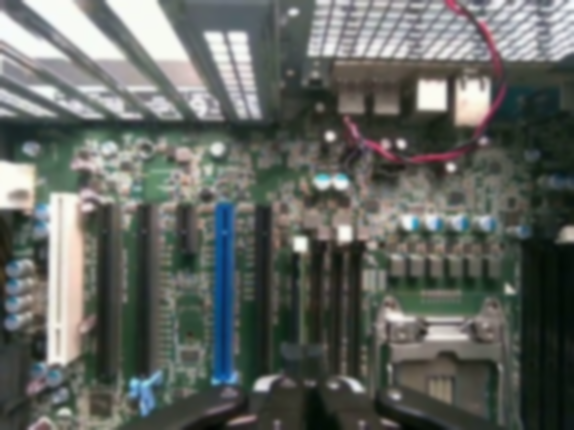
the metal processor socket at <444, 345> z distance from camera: 0.18 m
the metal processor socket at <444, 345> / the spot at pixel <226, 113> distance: 0.16 m
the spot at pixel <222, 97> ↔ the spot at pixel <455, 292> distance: 0.16 m
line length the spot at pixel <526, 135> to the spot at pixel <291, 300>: 0.16 m
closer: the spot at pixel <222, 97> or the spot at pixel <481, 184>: the spot at pixel <222, 97>
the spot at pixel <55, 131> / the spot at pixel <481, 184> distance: 0.23 m
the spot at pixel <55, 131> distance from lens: 0.19 m
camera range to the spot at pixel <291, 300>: 0.19 m
